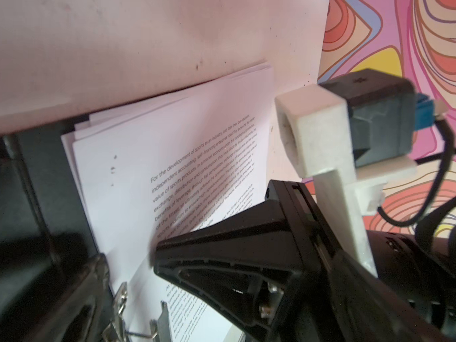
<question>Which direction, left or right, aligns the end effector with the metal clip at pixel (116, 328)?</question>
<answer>Measured against the claw, the metal clip at pixel (116, 328) lies left.</answer>
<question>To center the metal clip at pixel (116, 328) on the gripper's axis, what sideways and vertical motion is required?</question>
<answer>The alignment correction needed for the metal clip at pixel (116, 328) in the end effector's frame is 55 millimetres to the left and 56 millimetres down.</answer>
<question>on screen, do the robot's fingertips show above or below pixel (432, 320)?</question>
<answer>In the image, the robot's fingertips are above pixel (432, 320).</answer>
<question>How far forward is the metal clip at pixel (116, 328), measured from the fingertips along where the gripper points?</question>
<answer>Measured along the approach axis, the fingertips are short of the metal clip at pixel (116, 328) by 7 millimetres.</answer>
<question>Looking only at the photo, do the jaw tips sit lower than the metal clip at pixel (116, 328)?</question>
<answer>No.</answer>
